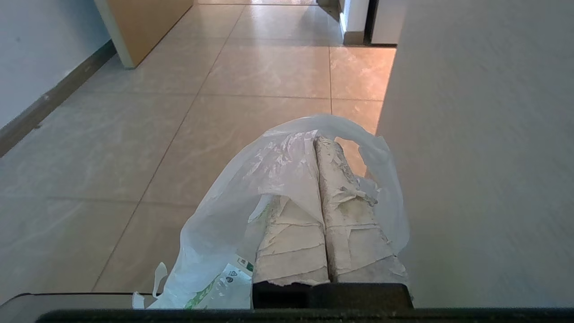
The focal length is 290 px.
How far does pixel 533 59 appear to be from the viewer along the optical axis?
0.186 meters

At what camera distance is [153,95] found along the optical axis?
52.32 inches

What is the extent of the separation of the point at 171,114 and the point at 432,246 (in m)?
1.148

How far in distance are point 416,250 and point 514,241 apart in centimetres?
18.3

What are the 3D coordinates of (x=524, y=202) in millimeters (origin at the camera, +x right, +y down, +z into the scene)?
(158, 27, 191)

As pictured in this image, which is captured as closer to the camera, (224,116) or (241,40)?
(224,116)

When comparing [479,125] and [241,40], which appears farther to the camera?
[241,40]

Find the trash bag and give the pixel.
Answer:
(277,188)

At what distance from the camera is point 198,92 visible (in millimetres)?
1341

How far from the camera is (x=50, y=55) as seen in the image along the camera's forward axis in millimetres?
1249

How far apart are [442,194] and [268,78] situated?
1.219 m

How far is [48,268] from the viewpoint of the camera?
75.9cm

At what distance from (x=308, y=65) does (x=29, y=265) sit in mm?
1326

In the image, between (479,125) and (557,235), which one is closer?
(557,235)

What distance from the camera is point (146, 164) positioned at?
102.0 centimetres

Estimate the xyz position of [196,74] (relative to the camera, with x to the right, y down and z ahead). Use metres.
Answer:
(-0.454, -0.445, 1.456)

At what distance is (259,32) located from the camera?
1808mm

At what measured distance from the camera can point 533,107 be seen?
18.4cm
